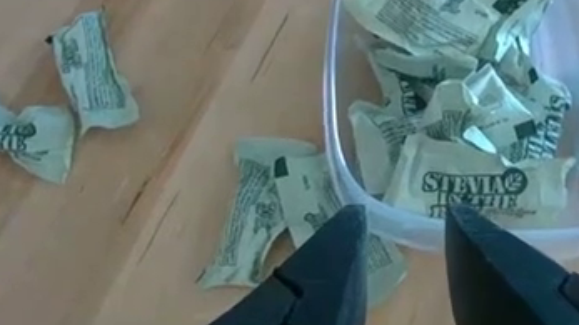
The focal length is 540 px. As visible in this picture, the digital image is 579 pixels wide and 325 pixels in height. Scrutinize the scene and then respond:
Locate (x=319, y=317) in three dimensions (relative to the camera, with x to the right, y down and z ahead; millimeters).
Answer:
(4, 18, 65)

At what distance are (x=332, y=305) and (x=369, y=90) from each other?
0.14 meters

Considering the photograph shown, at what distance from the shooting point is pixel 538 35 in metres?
0.21

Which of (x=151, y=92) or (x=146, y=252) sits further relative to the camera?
(x=151, y=92)

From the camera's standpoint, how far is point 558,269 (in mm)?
74

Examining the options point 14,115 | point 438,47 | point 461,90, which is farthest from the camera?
point 14,115

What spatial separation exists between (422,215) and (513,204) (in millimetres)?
29

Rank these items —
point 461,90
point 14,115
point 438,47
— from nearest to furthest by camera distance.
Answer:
1. point 461,90
2. point 438,47
3. point 14,115

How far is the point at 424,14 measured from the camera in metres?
0.18

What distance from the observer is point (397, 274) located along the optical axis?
18.0 cm

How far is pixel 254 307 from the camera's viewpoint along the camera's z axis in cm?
6.8

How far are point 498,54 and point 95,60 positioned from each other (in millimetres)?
149

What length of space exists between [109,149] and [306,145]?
73 mm

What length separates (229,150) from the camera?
206mm

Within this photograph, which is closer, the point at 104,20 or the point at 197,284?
the point at 197,284

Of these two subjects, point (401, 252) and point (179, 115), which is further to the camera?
point (179, 115)

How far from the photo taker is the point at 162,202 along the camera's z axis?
201 mm

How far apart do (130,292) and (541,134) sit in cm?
14.8

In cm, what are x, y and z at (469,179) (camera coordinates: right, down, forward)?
(5.7, 0.5, 16.5)

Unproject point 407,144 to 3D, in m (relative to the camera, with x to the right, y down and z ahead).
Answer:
(0.038, -0.006, 0.168)

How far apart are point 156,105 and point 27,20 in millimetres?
71

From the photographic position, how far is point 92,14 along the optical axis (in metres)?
0.22

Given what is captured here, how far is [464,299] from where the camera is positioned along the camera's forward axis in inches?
3.61
